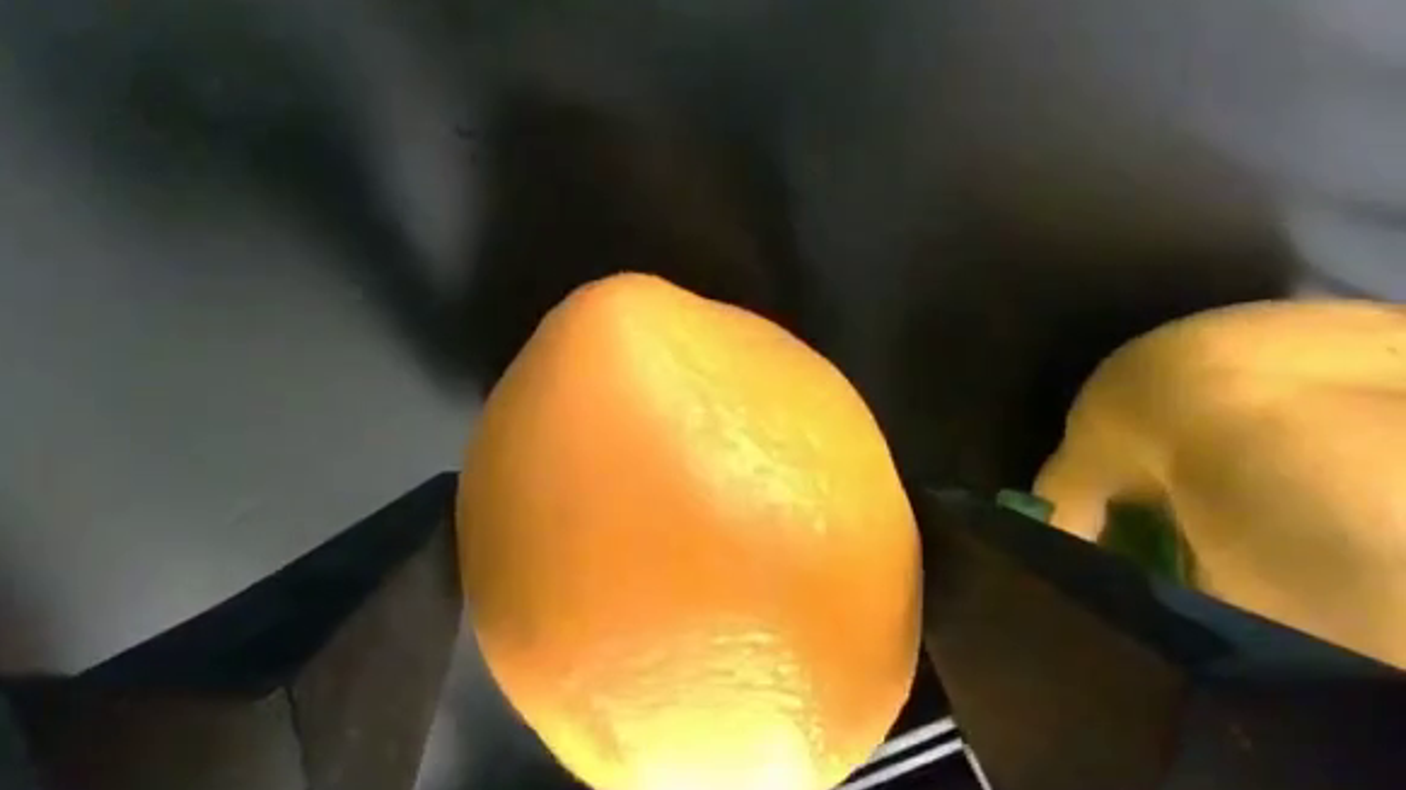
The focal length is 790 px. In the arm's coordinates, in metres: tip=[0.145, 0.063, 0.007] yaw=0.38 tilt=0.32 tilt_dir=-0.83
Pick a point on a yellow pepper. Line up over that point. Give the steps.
Yellow pepper: at (1255, 472)
Spot straight below the gripper: (707, 521)
Offset right in the picture ≈ 0.074 m
Offset up in the picture ≈ 0.007 m
Picture right, in the arm's axes = (cos(yaw), sin(yaw)) = (cos(0.38), sin(0.38)) = (0.929, 0.371)
Picture up, in the arm's axes = (-sin(yaw), cos(yaw)) = (-0.371, 0.929)
Move = offset right × picture right + offset up × picture up = 0.074 × (0.929, 0.371) + 0.007 × (-0.371, 0.929) = (0.066, 0.034) m
Target = tip + move = (0.145, 0.063) + (0.066, 0.034) = (0.211, 0.097) m
Distance to move = √(0.066² + 0.034²) = 0.074 m
Lined up already (within 0.02 m)? 0.074 ≥ 0.02, so no
